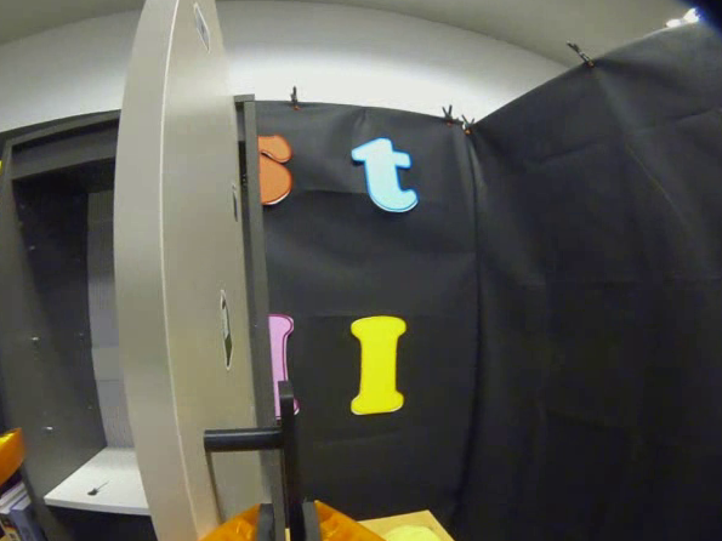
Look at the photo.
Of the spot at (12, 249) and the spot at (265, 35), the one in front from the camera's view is the spot at (12, 249).
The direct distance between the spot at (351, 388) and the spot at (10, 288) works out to 0.870 m.
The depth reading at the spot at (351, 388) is 1.013 m.
